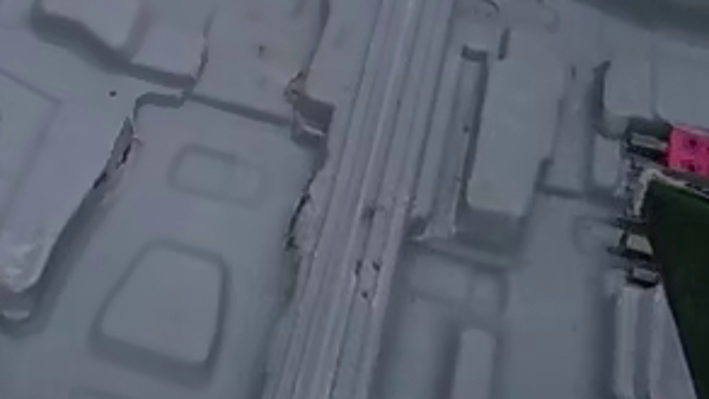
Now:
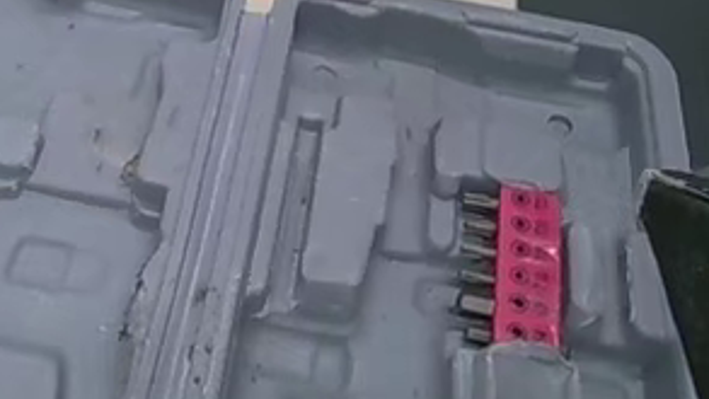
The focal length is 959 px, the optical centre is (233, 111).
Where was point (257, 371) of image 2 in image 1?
[415, 292]
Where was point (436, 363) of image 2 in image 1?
[596, 300]
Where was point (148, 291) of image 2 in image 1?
[316, 205]
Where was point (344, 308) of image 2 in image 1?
[505, 238]
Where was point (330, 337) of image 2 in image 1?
[488, 266]
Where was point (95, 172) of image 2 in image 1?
[259, 87]
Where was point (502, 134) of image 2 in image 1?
[674, 77]
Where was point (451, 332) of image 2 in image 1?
[612, 271]
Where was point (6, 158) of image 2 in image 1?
[172, 67]
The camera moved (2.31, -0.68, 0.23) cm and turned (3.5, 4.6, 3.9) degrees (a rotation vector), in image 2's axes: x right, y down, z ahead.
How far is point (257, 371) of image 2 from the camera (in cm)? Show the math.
Same point in image 1: (415, 292)
Lens distortion: small
Corrected for the turn = (415, 292) rotated by (-3.5, -4.6, -3.9) degrees = (352, 340)
Disparity in x = 352 - 257 = 95 px
Pixels from centre = 352 - 233 = 119 px
Depth = (focal length * move right - pixels from centre * move ahead) / disparity = (959 * 2.31 - 119 * 0.23) / 95 = (2215.29 - 27.37) / 95 = 2187.92 / 95 = 23.0 cm
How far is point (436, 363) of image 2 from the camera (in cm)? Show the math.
Same point in image 1: (596, 300)
Lens distortion: small
Corrected for the turn = (596, 300) rotated by (-3.5, -4.6, -3.9) degrees = (528, 333)
Disparity in x = 528 - 436 = 92 px
Pixels from centre = 528 - 233 = 295 px
Depth = (focal length * move right - pixels from centre * move ahead) / disparity = (959 * 2.31 - 295 * 0.23) / 92 = (2215.29 - 67.85) / 92 = 2147.44 / 92 = 23.3 cm
